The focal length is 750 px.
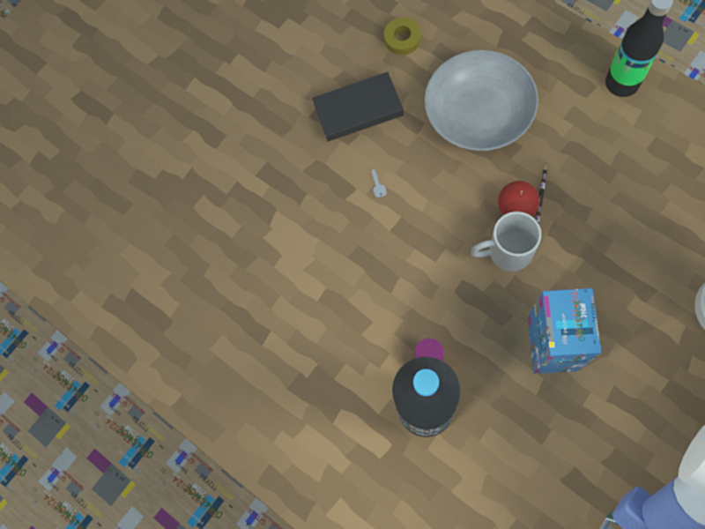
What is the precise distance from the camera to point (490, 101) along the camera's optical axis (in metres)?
1.329

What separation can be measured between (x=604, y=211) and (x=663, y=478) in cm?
43.4

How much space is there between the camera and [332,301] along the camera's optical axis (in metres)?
1.253

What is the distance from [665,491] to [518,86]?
0.723 metres

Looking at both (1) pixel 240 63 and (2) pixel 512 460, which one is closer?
(2) pixel 512 460

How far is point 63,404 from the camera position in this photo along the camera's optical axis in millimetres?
2112

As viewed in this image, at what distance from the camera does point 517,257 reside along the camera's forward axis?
1163 millimetres

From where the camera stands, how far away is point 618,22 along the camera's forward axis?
2.300 meters

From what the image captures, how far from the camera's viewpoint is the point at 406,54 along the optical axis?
1375 mm

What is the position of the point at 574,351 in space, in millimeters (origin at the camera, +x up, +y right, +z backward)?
(-120, 305, -1028)

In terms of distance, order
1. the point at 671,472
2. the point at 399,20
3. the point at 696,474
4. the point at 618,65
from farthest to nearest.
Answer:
the point at 399,20, the point at 618,65, the point at 671,472, the point at 696,474

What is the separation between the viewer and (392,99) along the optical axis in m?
1.325

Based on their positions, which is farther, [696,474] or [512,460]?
[512,460]

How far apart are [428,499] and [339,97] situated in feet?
2.299

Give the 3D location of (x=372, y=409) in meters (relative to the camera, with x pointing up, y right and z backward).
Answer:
(-0.232, 0.032, -1.195)

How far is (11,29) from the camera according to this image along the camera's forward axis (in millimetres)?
1474

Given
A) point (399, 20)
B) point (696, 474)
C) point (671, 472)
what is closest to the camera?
point (696, 474)

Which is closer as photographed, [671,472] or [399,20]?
[671,472]

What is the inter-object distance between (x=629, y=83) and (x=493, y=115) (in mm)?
231

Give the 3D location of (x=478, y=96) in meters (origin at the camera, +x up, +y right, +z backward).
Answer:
(0.300, 0.224, -1.334)

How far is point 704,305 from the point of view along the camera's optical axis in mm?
1160

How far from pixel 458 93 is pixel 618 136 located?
28.7 centimetres

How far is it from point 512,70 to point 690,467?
29.39 inches
